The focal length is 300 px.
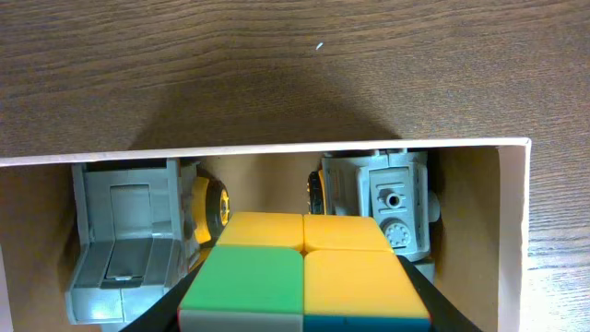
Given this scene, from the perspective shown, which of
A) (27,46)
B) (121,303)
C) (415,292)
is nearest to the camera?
(415,292)

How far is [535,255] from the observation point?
208mm

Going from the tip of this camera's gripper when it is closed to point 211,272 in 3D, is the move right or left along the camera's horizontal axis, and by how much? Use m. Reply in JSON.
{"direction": "left", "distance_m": 0.019}

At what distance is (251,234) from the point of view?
87mm

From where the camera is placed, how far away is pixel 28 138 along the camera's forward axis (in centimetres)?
19.4

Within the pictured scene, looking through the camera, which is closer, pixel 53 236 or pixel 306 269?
pixel 306 269

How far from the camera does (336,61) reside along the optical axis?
0.195 metres

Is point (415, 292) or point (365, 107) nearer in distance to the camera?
point (415, 292)

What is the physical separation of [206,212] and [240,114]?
0.068 metres

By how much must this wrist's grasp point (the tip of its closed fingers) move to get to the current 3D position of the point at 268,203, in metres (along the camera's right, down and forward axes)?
(-0.015, -0.009, 0.104)

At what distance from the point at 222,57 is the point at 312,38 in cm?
5.9

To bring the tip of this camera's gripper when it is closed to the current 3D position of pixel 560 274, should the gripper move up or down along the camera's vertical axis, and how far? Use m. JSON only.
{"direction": "down", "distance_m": 0.042}

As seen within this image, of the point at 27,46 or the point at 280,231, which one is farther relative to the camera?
the point at 27,46

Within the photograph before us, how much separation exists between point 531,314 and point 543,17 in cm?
20.5

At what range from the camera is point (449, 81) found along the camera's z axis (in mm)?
198

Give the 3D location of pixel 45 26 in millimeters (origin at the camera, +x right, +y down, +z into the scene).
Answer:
(-158, -89, 190)

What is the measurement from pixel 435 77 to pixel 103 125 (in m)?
0.221

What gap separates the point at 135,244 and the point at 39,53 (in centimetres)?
15.3

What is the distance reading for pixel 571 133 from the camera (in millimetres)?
202

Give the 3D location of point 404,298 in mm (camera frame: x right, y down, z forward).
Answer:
(25, 30, 66)

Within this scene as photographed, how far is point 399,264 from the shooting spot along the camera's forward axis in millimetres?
79

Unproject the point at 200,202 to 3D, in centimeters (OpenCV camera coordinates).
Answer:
(-5.0, 2.0, 16.2)

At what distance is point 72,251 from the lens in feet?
0.447

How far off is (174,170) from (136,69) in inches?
3.96

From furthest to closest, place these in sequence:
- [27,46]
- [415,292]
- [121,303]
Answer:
[27,46] → [121,303] → [415,292]

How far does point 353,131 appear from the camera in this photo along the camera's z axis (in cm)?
19.9

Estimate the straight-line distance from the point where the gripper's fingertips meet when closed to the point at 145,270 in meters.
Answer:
0.071
